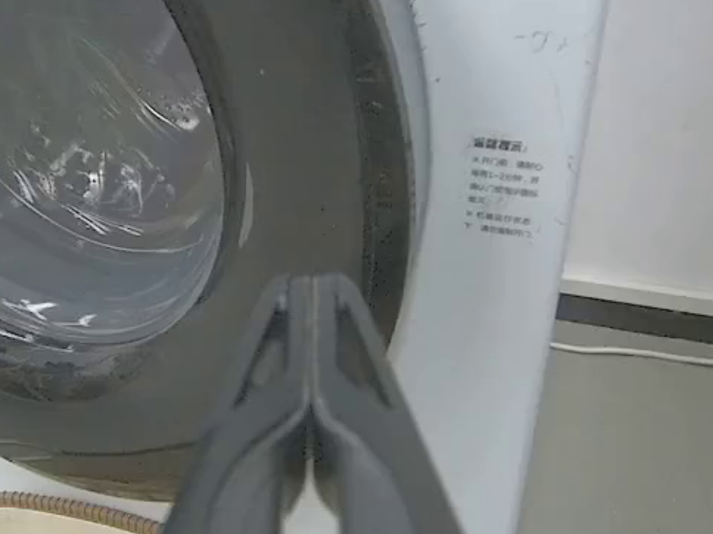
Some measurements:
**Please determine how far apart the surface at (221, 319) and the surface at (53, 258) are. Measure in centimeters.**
17.6 cm

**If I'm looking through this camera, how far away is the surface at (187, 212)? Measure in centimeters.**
41.6 cm

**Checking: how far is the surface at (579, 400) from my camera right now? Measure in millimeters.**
872 mm

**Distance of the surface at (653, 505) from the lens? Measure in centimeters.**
75.1 cm

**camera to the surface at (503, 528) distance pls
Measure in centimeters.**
43.1 cm

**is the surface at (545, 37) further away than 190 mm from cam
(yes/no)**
Yes

